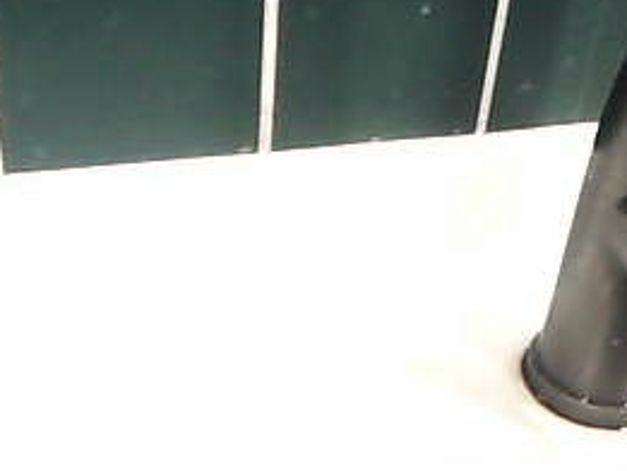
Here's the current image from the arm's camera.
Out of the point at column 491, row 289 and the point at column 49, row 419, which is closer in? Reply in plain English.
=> Going with the point at column 49, row 419.
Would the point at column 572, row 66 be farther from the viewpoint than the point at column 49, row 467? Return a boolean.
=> True
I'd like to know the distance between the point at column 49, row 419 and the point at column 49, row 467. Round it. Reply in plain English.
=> The distance is about 2 centimetres.
